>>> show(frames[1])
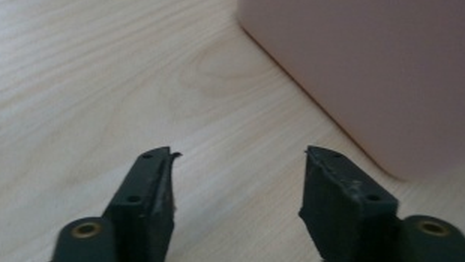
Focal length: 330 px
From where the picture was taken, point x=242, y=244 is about 13.7 cm away.
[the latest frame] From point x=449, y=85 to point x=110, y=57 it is 15.3 cm.
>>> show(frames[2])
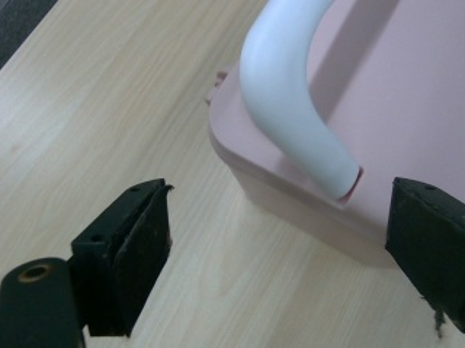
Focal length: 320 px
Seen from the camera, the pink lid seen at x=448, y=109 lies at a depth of 15.2 cm.
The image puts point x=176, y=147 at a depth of 32.0 cm.
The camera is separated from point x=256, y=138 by 17.4 cm.
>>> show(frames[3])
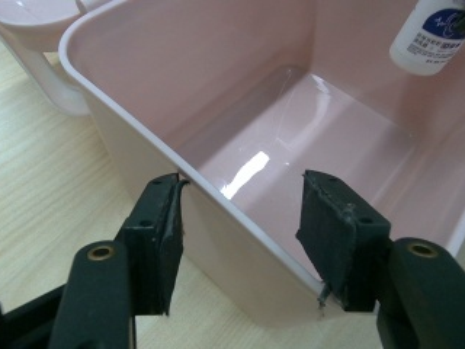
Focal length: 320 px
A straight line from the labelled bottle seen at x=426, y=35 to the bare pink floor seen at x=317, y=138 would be 11.4 cm long.
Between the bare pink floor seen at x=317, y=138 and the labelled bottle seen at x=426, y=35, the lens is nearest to the labelled bottle.
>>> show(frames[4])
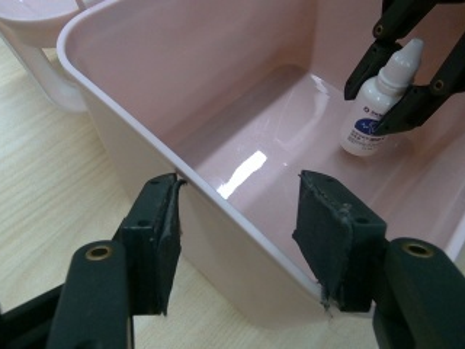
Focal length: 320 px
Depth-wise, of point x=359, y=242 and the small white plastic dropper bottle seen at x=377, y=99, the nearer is point x=359, y=242.
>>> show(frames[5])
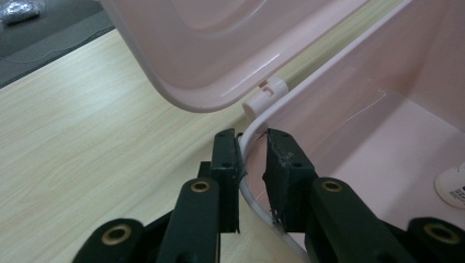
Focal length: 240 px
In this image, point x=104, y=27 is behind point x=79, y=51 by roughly 100.9 cm.
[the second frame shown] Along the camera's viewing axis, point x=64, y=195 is 32.4 cm out.
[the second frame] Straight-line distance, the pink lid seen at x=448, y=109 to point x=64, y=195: 33.0 cm.
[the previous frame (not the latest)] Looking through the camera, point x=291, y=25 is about 28.1 cm away.
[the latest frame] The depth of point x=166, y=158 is 23.2 cm.
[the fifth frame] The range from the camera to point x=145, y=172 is 22.6 cm.
